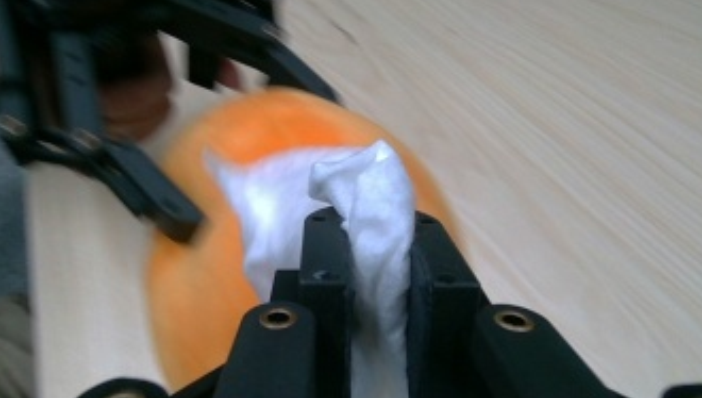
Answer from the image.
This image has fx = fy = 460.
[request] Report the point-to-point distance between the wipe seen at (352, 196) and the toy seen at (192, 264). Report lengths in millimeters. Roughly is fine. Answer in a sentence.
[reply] The wipe seen at (352, 196) and the toy seen at (192, 264) are 55 millimeters apart.
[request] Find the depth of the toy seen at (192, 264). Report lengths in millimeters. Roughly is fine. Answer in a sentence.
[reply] Relative to the camera, the toy seen at (192, 264) sits at a depth of 123 millimeters.
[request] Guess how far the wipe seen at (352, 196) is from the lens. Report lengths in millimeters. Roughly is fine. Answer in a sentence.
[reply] The depth of the wipe seen at (352, 196) is 94 millimeters.
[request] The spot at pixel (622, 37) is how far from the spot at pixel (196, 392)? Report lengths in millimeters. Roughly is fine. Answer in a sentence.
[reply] A string stretched from the spot at pixel (196, 392) to the spot at pixel (622, 37) would measure 433 millimeters.
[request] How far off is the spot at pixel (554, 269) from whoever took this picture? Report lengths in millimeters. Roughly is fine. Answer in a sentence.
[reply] The distance between the camera and the spot at pixel (554, 269) comes out to 236 millimeters.
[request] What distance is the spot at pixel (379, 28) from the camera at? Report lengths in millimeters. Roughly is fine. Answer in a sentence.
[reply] The spot at pixel (379, 28) has a depth from the camera of 401 millimeters.
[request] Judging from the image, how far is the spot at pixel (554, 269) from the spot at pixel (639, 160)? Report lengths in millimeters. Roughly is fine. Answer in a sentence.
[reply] A straight line from the spot at pixel (554, 269) to the spot at pixel (639, 160) would be 107 millimeters long.
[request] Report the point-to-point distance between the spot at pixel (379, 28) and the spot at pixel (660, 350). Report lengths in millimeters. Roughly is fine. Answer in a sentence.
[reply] The spot at pixel (379, 28) and the spot at pixel (660, 350) sit about 308 millimeters from each other.
